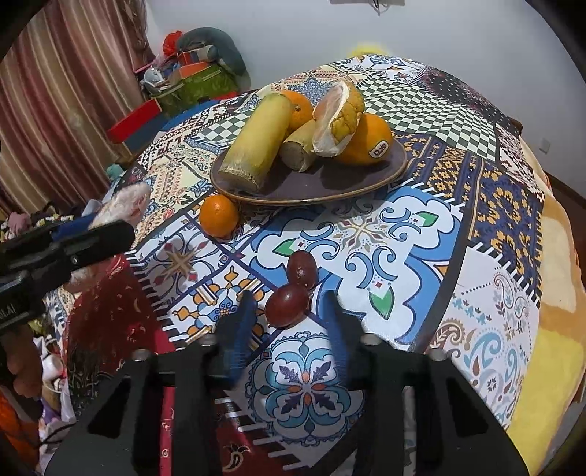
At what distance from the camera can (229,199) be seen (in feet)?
0.56

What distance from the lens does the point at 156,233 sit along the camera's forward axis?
0.631 feet

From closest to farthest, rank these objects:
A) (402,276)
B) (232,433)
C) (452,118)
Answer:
(232,433) → (402,276) → (452,118)

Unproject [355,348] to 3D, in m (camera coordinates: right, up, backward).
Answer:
(0.026, -0.039, -0.075)

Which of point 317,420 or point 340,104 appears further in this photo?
point 340,104

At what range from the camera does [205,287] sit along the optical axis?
15.2 cm

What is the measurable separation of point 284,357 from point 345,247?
7.8 cm

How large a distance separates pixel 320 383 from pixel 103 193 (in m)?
1.92

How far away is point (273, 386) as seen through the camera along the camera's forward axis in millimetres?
98

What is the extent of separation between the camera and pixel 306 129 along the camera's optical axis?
19.3 cm

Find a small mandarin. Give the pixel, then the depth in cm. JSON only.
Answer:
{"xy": [218, 215], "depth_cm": 16.4}

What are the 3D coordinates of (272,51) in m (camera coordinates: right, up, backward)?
(-0.094, 1.257, -1.094)

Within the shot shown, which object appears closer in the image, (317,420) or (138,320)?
(317,420)

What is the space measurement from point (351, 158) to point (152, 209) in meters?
0.21

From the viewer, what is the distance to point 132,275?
0.543 ft

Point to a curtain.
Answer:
(62, 109)

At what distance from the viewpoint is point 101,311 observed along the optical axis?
14.2 centimetres

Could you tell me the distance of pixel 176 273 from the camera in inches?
6.41

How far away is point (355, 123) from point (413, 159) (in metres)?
0.09
